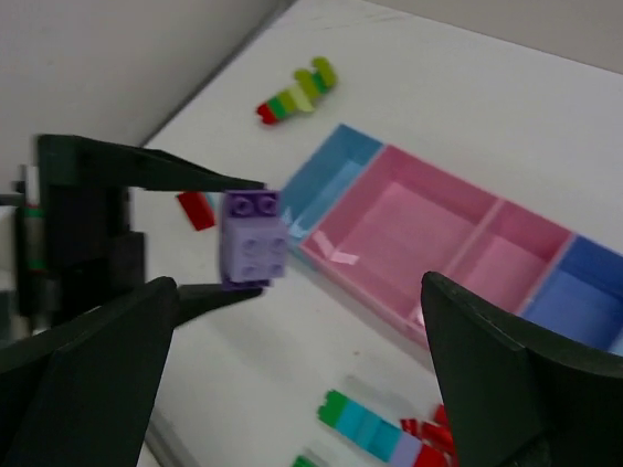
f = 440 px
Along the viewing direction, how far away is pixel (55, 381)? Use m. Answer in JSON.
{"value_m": 0.080}

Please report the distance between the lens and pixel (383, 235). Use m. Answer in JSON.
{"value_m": 0.542}

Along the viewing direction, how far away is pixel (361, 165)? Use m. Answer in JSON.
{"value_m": 0.600}

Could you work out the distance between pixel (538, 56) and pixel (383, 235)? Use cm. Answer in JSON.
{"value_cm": 34.3}

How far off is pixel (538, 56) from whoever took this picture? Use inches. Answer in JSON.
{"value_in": 23.6}

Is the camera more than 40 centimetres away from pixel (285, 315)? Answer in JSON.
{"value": true}

